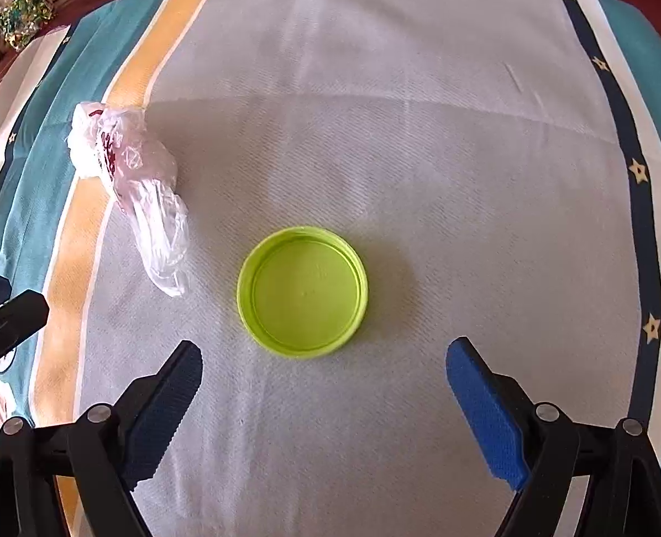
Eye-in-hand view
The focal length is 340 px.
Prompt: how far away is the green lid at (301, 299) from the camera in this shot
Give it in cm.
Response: 14.9

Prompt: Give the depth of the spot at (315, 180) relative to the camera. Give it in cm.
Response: 16.1

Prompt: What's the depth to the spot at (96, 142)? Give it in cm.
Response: 14.5

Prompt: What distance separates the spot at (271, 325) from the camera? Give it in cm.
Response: 14.9

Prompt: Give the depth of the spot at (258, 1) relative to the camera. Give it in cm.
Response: 20.0

